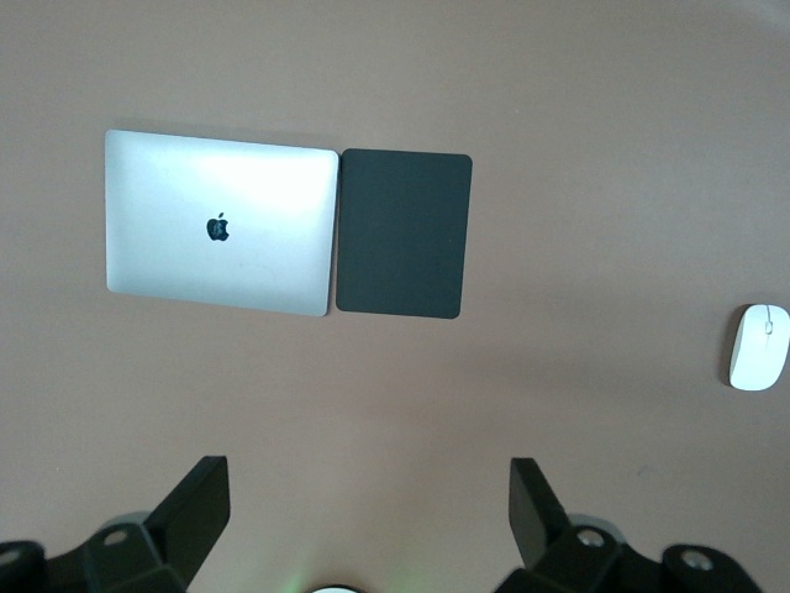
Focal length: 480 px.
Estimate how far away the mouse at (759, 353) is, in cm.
61.2
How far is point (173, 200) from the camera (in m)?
0.62
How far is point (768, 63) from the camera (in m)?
0.56
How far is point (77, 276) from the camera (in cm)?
64.8
